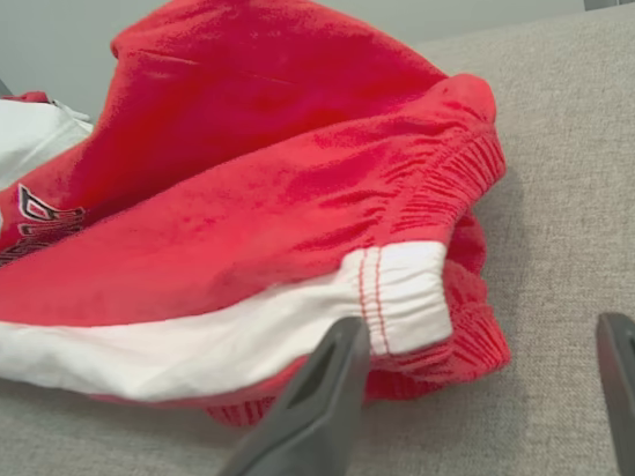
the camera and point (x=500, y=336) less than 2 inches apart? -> no
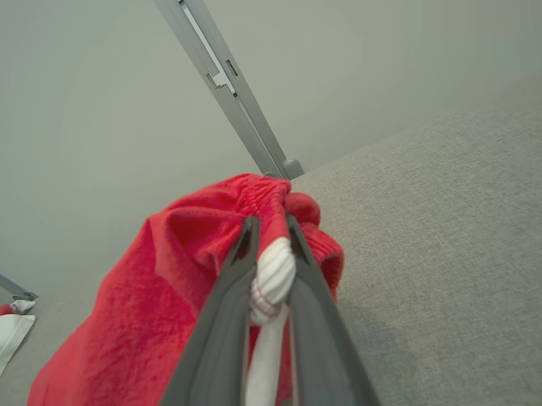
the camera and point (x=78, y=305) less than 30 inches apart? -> yes
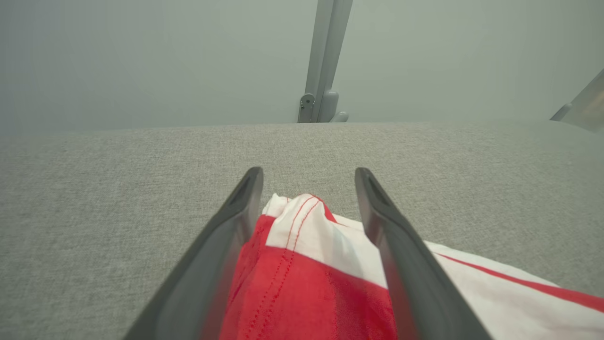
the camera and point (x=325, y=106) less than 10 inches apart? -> no
